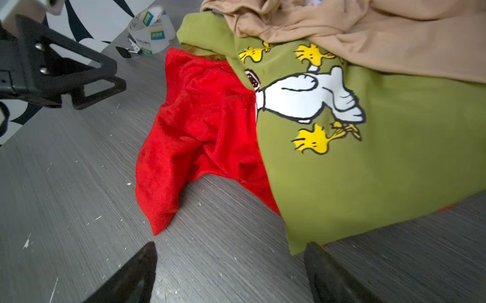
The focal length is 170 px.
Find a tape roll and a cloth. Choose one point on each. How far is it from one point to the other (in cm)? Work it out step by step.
Tape roll: at (150, 27), depth ~ 34.4 cm
Cloth: at (201, 139), depth ~ 20.2 cm
Gap across the image ~ 25.7 cm
Depth gap = 34.4 - 20.2 = 14.2 cm
Total distance = sqrt(gap across the image**2 + depth gap**2) = sqrt(25.7**2 + 14.2**2) = 29.4 cm
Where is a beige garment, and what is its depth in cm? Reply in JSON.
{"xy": [414, 37], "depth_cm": 16.8}
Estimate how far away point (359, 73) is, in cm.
16.2
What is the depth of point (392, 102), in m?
0.147
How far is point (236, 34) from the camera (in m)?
0.201
